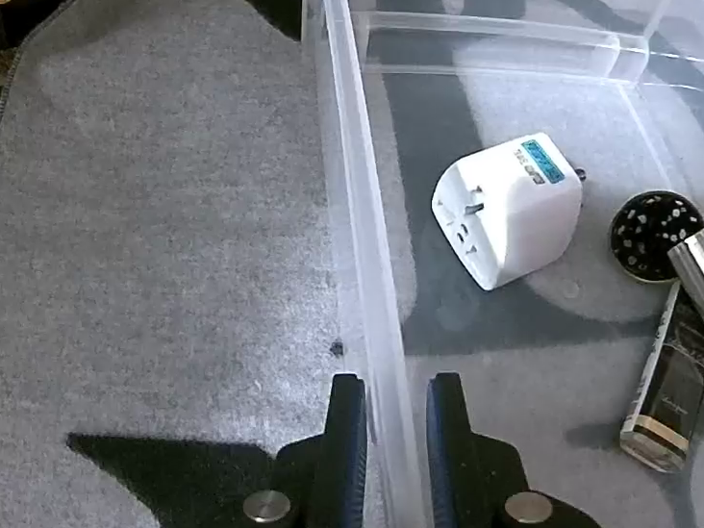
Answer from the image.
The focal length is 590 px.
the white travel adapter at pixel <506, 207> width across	4.2 cm
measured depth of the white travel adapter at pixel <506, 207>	15.6 cm
